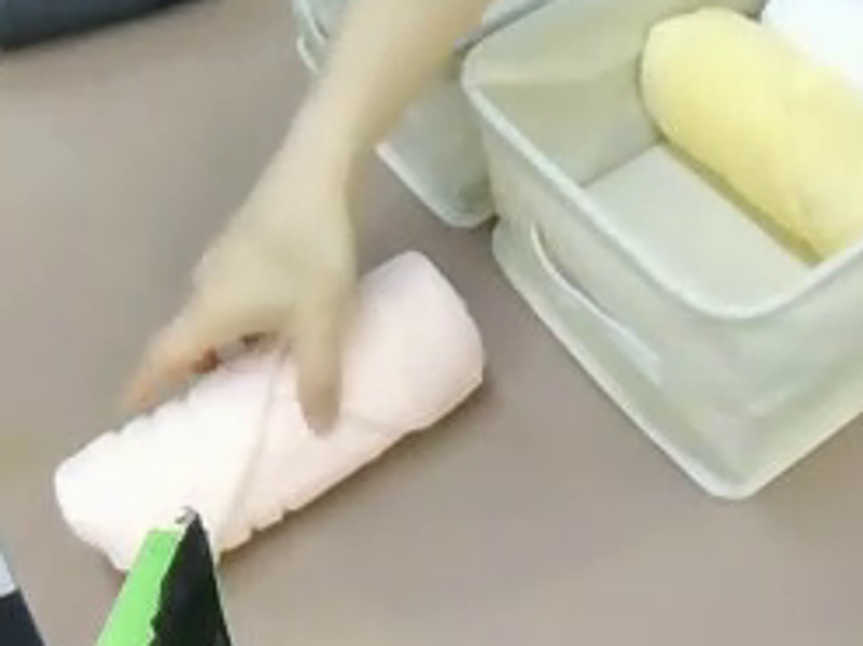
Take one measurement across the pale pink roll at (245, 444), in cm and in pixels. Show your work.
Real size ~ 21.6 cm
Edge pixels: (87, 542), (465, 310)
Size in the image = sqrt((465 - 87)**2 + (542 - 310)**2) = 444 px
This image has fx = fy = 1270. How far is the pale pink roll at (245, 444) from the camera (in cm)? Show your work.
Distance = focal length * real size / size in the image = 1270 * 21.6 / 444 = 61.8 cm
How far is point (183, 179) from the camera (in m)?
0.788
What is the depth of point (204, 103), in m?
0.833
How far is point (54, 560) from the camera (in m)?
0.625
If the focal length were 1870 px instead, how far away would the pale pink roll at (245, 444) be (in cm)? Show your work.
Distance = focal length * real size / size in the image = 1870 * 21.6 / 444 = 91.0 cm
